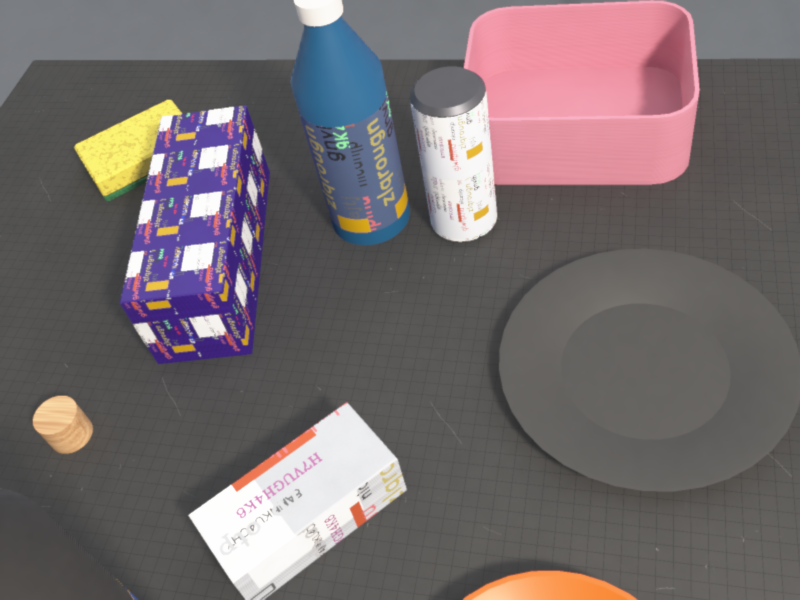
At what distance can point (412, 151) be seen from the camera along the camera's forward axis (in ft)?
2.534

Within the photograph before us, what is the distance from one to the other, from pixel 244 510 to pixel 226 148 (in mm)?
297

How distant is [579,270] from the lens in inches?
25.36

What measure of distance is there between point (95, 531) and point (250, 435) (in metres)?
0.118

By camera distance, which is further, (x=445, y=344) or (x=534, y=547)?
(x=445, y=344)

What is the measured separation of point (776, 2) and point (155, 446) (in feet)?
6.833

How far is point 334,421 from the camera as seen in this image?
560 millimetres

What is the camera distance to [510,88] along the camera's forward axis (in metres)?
0.801

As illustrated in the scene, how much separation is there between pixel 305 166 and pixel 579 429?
0.353 meters

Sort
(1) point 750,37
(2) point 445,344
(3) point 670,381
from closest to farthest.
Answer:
(3) point 670,381, (2) point 445,344, (1) point 750,37

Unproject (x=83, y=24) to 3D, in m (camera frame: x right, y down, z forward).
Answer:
(-0.926, -0.806, 2.584)

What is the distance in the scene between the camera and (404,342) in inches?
25.38

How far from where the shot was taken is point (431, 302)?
2.179 feet

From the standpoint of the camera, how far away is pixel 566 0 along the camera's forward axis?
90.98 inches

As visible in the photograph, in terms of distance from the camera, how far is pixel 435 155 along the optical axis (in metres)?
0.626

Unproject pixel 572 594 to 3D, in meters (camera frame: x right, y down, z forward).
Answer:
(0.097, 0.165, 0.495)

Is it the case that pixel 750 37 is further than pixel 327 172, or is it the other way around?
pixel 750 37

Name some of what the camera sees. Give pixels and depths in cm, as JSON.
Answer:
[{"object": "box", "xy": [199, 238], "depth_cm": 63.4}, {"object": "cylinder", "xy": [63, 424], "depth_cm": 61.0}]
